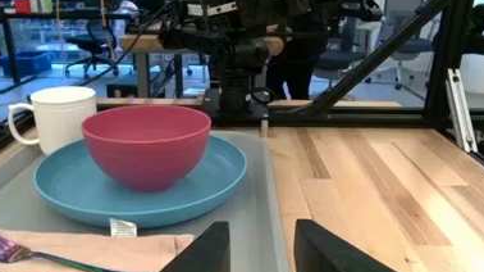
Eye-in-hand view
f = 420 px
[request] Is a small rightward camera yaw a good way to centre the white mug?
[reply] No
[request] Tapping the tan napkin at (156, 244) on its left edge sends it which way, toward the centre or away from the centre of the image?
[reply] Toward the centre
